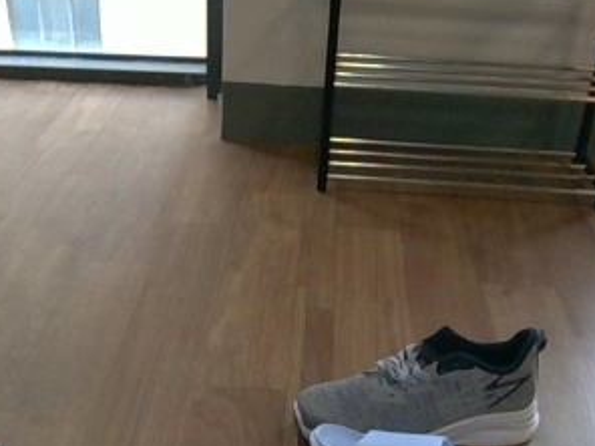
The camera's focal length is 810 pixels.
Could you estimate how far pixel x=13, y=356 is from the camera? Around 0.930 m.
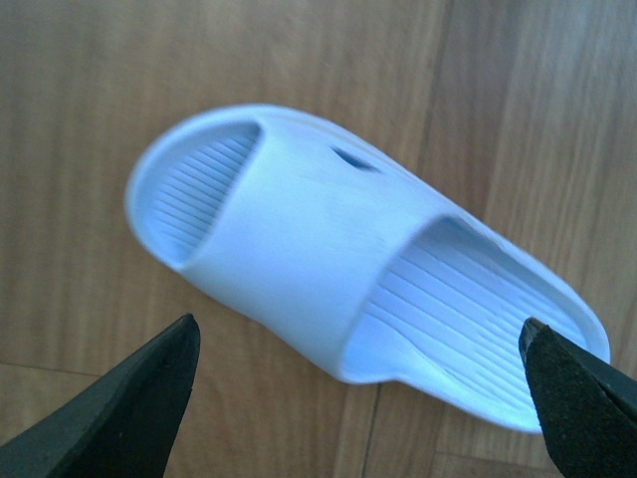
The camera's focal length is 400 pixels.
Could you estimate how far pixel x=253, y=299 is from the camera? Around 0.166 m.
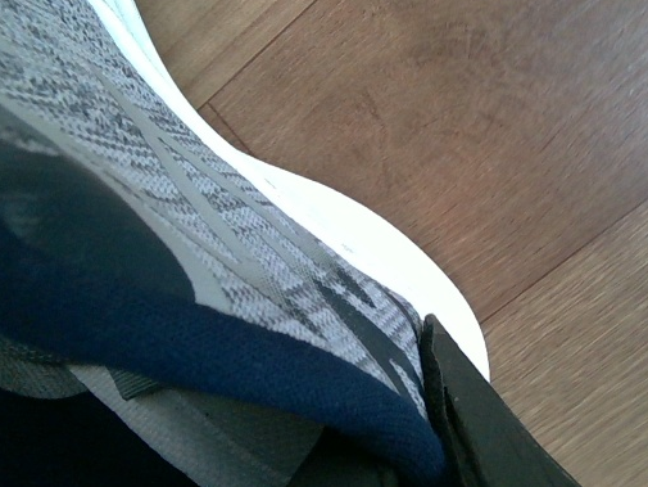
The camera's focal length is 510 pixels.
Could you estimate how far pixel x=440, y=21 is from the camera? Around 0.142 m.
